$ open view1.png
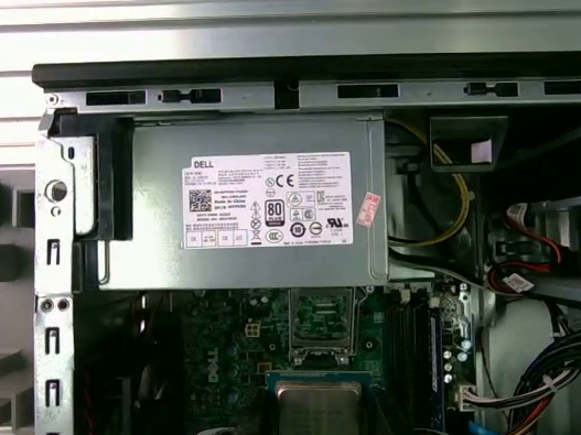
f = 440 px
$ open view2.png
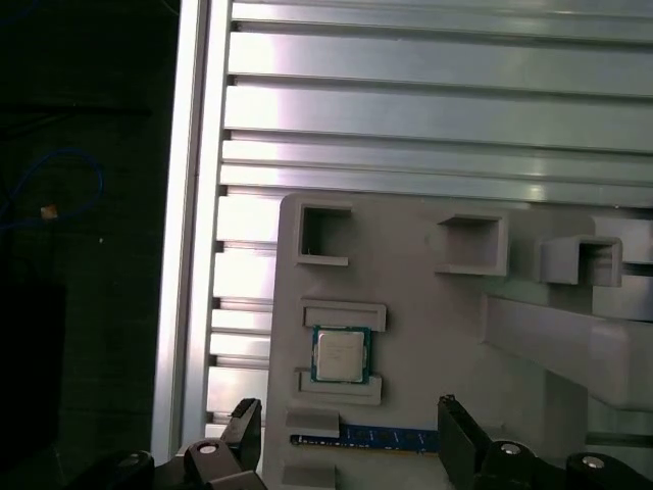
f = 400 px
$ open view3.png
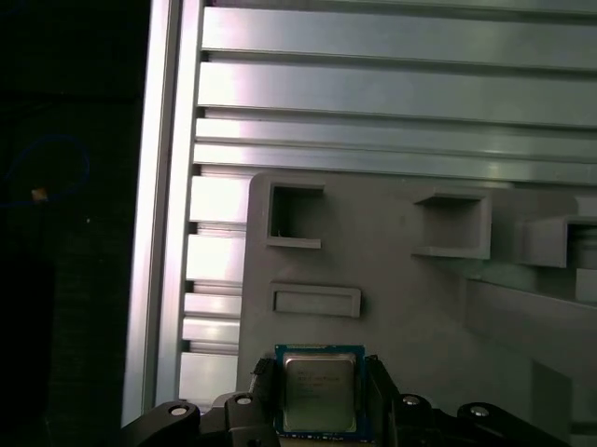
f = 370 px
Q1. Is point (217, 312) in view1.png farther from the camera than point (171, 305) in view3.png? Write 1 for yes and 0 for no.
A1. 1

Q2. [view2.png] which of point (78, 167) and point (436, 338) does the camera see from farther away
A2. point (78, 167)

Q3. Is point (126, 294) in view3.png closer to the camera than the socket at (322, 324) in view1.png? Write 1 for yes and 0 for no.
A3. 0

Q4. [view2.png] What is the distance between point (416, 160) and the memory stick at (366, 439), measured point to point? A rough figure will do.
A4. around 19 centimeters

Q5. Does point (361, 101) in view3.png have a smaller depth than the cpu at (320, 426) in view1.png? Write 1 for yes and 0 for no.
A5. 0

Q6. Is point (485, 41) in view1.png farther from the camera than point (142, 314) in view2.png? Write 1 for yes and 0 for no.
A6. 0

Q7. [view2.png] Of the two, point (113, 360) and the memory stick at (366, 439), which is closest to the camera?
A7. the memory stick at (366, 439)

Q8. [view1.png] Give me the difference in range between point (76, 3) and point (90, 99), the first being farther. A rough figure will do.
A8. around 18 centimeters

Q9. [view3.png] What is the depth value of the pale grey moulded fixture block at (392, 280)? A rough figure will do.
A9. around 24 centimeters

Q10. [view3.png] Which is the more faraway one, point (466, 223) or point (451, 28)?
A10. point (451, 28)

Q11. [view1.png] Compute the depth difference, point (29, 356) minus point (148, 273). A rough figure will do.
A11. around 15 centimeters

